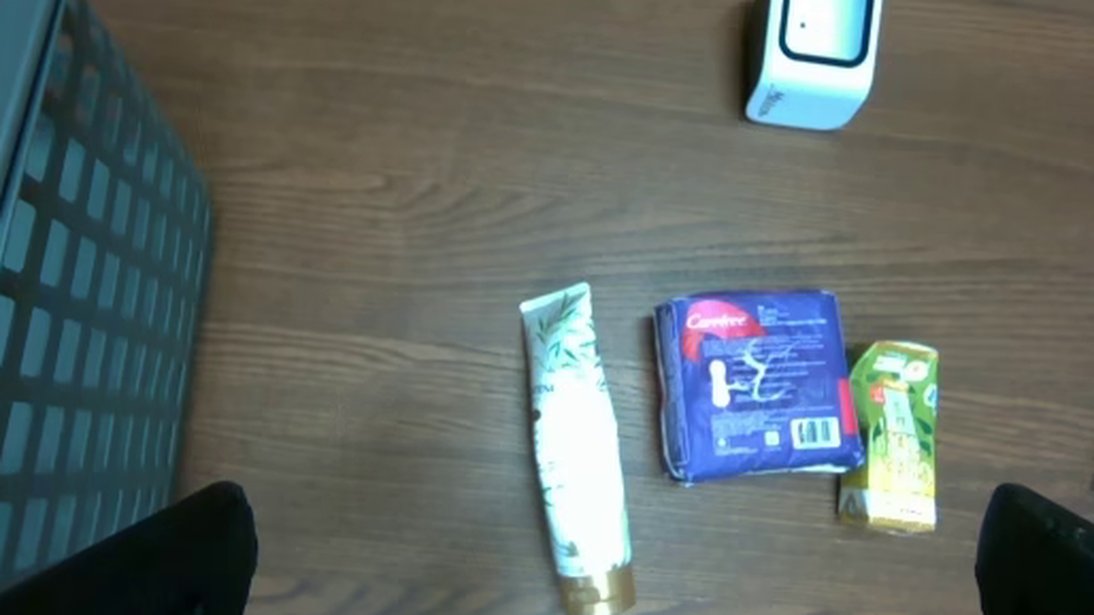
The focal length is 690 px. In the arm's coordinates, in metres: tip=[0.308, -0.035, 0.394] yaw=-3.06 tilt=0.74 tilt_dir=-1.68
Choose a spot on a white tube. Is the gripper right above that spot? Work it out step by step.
White tube: at (571, 401)
Going straight down, the gripper lands at: (504, 479)
Gap right in the picture ≈ 0.039 m
Gap up in the picture ≈ 0.050 m
Picture right, in the arm's axes = (cos(yaw), sin(yaw)) = (cos(-3.06), sin(-3.06)) = (-0.997, -0.082)
Picture up, in the arm's axes = (-sin(yaw), cos(yaw)) = (0.082, -0.997)
Move = gap right × picture right + gap up × picture up = 0.039 × (-0.997, -0.082) + 0.050 × (0.082, -0.997) = (-0.035, -0.053) m
New position = tip + move = (0.308, -0.035) + (-0.035, -0.053) = (0.273, -0.088) m
Length of the move = √((-0.035)² + (-0.053)²) = 0.064 m
Lined up (within 0.02 m)? 0.064 ≥ 0.02, so no
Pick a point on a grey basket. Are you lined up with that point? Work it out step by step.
Grey basket: at (64, 237)
Going straight down, the gripper lands at: (504, 479)
Gap right in the picture ≈ -0.187 m
Gap up in the picture ≈ 0.095 m
Picture right, in the arm's axes = (cos(yaw), sin(yaw)) = (cos(-3.06), sin(-3.06)) = (-0.997, -0.082)
Picture up, in the arm's axes = (-sin(yaw), cos(yaw)) = (0.082, -0.997)
Move = gap right × picture right + gap up × picture up = -0.187 × (-0.997, -0.082) + 0.095 × (0.082, -0.997) = (0.194, -0.079) m
New position = tip + move = (0.308, -0.035) + (0.194, -0.079) = (0.502, -0.114) m
Length of the move = √(0.194² + (-0.079)²) = 0.209 m
Lined up (within 0.02 m)? 0.209 ≥ 0.02, so no
